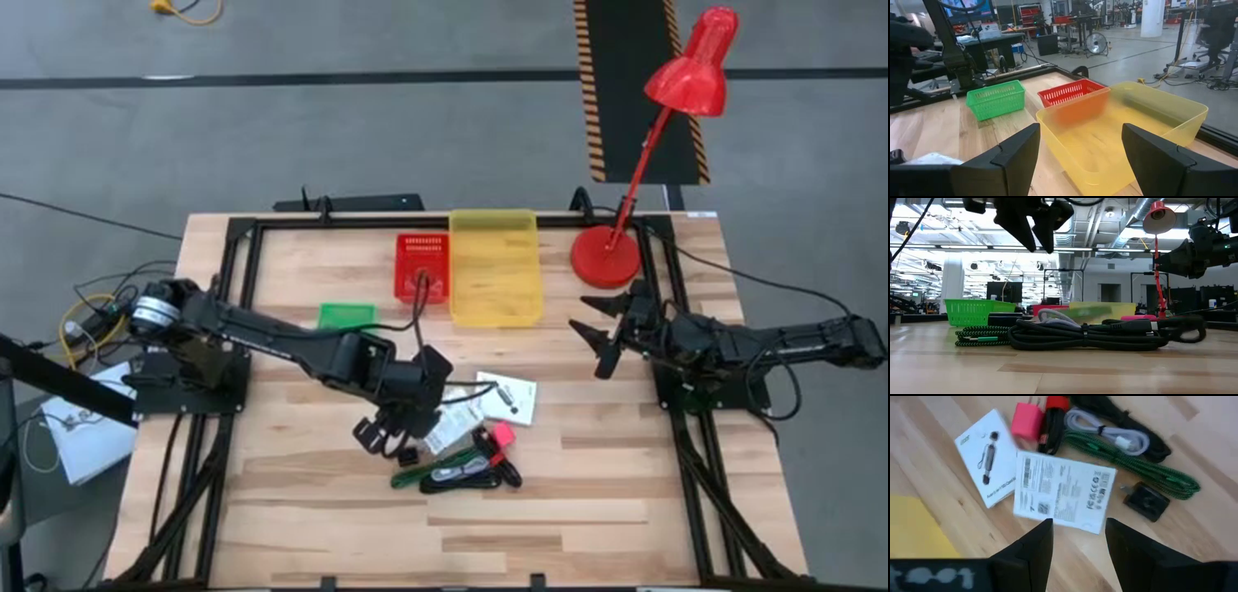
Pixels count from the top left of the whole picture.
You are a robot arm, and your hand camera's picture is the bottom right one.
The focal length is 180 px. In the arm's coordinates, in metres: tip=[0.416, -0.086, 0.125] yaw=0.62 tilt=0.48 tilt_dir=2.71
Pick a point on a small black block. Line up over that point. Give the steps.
Small black block: pixel (1146, 501)
Where the gripper would land: (1096, 517)
Error right in the picture ~ 0.055 m
Error up in the picture ~ 0.017 m
Picture right, in the arm's axes = (cos(yaw), sin(yaw)) = (cos(0.62), sin(0.62)) = (0.814, 0.581)
Picture up, in the arm's axes = (-sin(yaw), cos(yaw)) = (-0.581, 0.814)
Move = error right * picture right + error up * picture up = 0.055 * (0.814, 0.581) + 0.017 * (-0.581, 0.814) = (0.035, 0.046) m
Target = tip + move = (0.416, -0.086) + (0.035, 0.046) = (0.451, -0.040) m
Length of the move = sqrt(0.035**2 + 0.046**2) = 0.058 m
Lined up before moving (within 0.02 m)? 0.058 >= 0.02, so no
